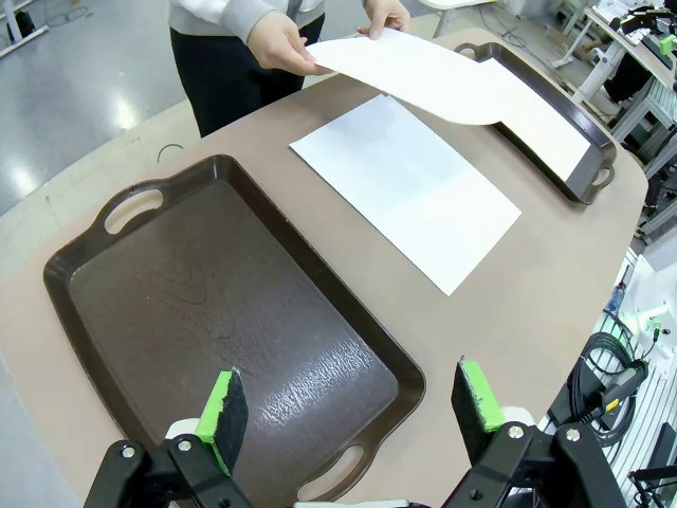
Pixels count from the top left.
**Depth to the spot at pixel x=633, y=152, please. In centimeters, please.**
Roughly 184.1 centimeters from the viewpoint.

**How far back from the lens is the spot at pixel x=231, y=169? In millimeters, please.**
Depth: 467 millimeters.

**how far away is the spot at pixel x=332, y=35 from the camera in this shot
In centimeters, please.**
About 209.0 centimeters from the camera.

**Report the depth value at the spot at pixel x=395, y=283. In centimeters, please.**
I'd estimate 46.3 centimeters.

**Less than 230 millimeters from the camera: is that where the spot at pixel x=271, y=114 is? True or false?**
False.

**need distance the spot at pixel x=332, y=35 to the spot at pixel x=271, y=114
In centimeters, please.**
I get 192.6 centimeters.

